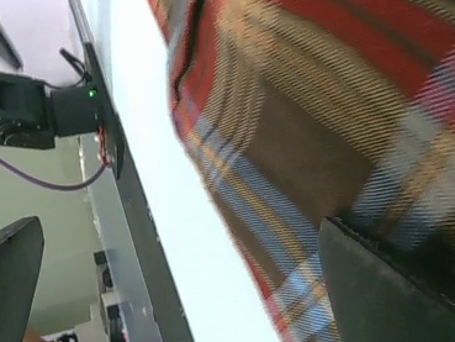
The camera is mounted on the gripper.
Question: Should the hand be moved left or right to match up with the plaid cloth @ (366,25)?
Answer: right

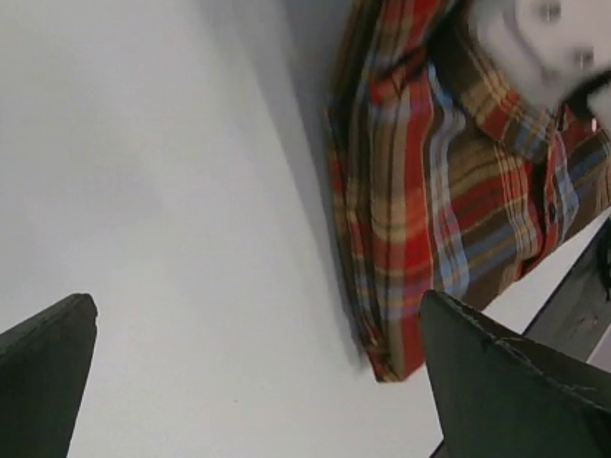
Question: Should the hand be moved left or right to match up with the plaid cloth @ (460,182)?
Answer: right

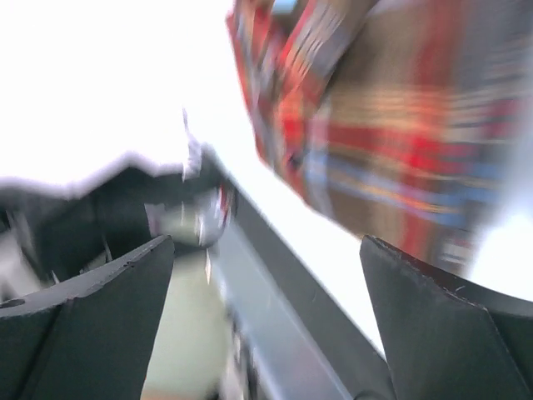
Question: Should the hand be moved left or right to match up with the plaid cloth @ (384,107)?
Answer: right

